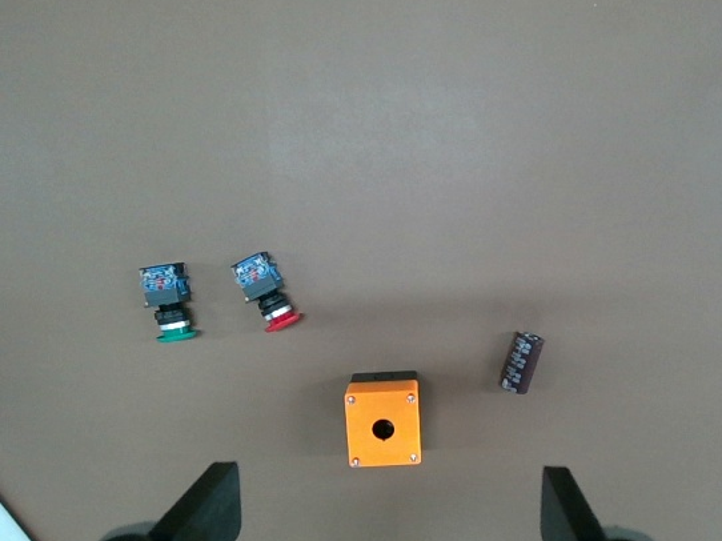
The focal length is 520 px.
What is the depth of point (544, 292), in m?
0.555
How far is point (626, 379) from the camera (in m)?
0.575
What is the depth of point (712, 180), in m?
0.540
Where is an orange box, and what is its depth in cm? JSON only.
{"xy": [380, 401], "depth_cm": 50.6}
